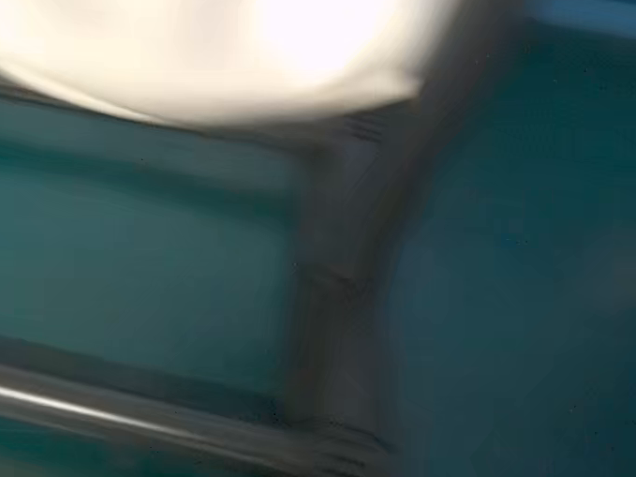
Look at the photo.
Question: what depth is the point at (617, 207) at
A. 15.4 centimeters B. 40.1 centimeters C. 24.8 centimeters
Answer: B.

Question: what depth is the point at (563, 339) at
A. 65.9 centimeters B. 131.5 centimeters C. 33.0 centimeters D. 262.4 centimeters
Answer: C.

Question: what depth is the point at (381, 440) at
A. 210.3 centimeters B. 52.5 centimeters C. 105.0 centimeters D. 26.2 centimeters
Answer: D.

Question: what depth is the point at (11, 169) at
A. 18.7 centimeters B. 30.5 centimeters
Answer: B.

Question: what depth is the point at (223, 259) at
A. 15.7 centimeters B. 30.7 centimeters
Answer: B.

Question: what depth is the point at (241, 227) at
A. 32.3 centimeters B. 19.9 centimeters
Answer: A.

